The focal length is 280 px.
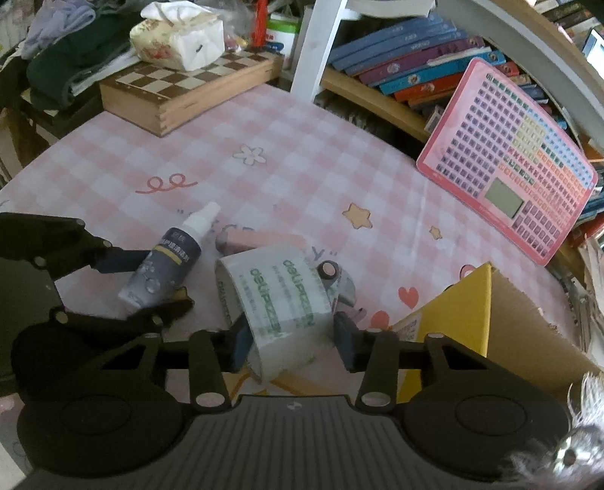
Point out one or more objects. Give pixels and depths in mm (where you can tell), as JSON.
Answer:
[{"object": "yellow cardboard box", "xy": [464, 309], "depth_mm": 140}, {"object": "clear tape roll", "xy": [279, 302]}]

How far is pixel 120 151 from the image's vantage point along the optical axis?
0.27 metres

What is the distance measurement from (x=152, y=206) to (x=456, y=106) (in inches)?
16.23

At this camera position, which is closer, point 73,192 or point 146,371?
point 146,371

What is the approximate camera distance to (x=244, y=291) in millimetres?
117

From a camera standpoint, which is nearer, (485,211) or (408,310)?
(408,310)

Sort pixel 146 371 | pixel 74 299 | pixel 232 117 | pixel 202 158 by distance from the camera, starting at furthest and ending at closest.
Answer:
pixel 232 117
pixel 202 158
pixel 74 299
pixel 146 371

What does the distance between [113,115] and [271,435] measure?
423mm

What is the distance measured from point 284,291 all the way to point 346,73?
1.532 feet

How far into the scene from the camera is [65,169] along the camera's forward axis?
240 millimetres

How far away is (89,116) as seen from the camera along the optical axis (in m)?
0.29

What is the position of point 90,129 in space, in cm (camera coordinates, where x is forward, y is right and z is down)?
(28.3, -27.2, -16.6)

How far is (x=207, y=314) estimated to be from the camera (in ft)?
0.67

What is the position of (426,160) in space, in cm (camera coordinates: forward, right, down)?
(36.6, 19.8, -13.4)

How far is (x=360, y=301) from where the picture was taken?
0.24m

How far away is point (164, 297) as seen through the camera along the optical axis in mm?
179

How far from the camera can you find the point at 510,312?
0.490 ft

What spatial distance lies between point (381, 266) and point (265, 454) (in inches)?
9.80
